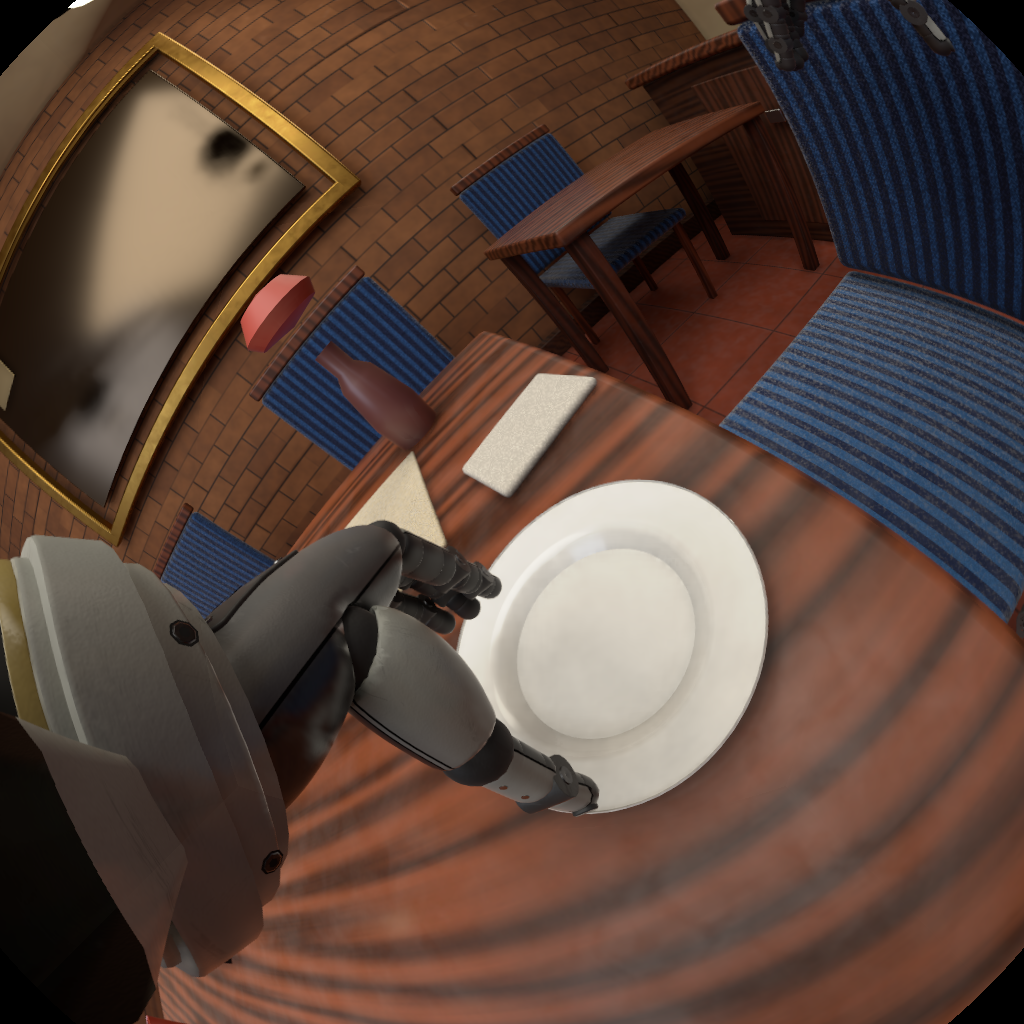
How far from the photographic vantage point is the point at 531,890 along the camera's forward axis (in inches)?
5.51

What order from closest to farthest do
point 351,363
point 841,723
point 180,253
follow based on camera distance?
point 841,723 → point 351,363 → point 180,253

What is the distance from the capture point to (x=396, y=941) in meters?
0.149

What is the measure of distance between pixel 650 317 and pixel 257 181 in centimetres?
196.4

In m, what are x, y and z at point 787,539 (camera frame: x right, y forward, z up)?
(0.133, 0.165, -0.013)

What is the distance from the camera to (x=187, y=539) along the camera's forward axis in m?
1.298

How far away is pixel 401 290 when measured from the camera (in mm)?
1682

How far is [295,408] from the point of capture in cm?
125.2

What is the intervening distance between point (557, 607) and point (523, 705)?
0.060m

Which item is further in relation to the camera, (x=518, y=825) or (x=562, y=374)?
(x=562, y=374)

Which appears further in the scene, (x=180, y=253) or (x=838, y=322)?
(x=180, y=253)

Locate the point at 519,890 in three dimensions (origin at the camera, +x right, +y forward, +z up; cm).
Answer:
(0.4, 14.3, -19.3)

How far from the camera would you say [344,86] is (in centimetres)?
100.7

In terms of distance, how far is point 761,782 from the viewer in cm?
11.5

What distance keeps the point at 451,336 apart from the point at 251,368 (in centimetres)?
101.6

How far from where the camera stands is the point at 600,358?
65.87 inches

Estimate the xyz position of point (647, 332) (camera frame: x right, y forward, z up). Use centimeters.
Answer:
(40.3, 108.0, 53.4)

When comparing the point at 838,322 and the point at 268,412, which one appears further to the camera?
the point at 268,412

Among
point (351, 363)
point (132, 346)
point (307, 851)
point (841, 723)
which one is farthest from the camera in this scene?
point (132, 346)

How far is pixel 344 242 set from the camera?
57.68 inches

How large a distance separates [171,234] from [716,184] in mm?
2657

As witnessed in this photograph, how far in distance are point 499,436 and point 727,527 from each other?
24.7 cm

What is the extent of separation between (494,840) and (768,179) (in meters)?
2.288
